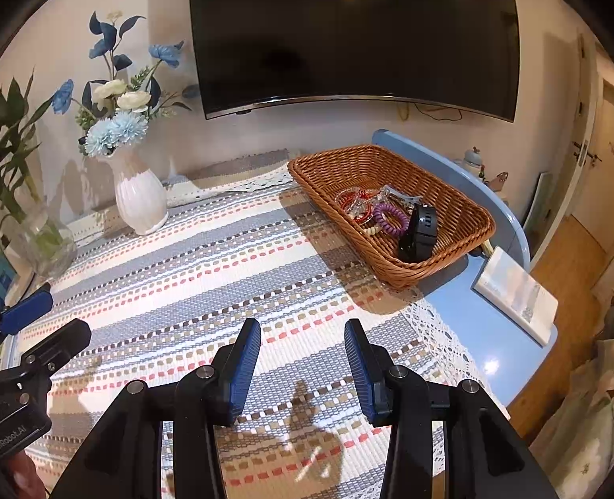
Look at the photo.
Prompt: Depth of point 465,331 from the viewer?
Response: About 21.7 cm from the camera.

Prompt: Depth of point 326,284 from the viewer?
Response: About 28.0 cm from the camera.

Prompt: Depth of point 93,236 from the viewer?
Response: About 38.6 cm from the camera.

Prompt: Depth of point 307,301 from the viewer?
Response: About 26.5 cm from the camera.

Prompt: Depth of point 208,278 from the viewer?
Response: About 29.5 cm from the camera.

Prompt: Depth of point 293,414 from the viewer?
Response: About 17.5 cm from the camera.

